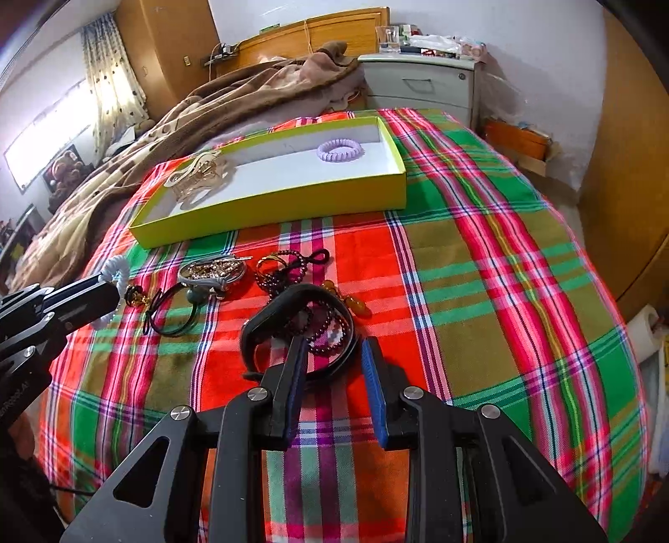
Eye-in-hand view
Report the depth value at the point at column 316, row 397. Tell me briefly.

Roughly 12.4 cm from the viewpoint.

Which one is more in the foreground, the point at column 169, row 163 or the point at column 283, row 300? Tell me briefly.

Closer: the point at column 283, row 300

distance from camera to the point at column 377, row 326? Tell me briefly.

It's roughly 14.4 cm from the lens.

So how far is the point at column 250, row 382 from the point at column 516, row 272? Tell me briefly.

Around 18.6 cm.

The point at column 250, row 382 is how far from the camera? Tell me briefly.

Close to 13.1 cm.

Could you estimate how far the point at column 516, row 272 is from the camera? Tell me briefly.

The point at column 516, row 272 sits about 14.6 cm away.

